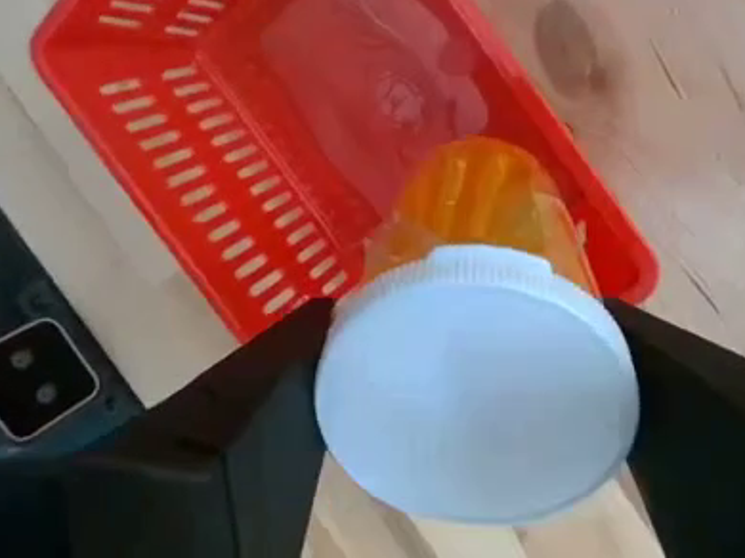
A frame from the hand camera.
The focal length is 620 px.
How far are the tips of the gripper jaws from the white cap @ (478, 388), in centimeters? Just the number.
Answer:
2.6
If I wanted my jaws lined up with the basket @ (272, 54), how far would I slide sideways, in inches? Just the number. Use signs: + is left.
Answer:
2.4
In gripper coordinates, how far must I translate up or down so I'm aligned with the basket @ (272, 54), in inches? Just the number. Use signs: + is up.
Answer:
1.3
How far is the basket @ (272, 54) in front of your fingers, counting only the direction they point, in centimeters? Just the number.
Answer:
12.5
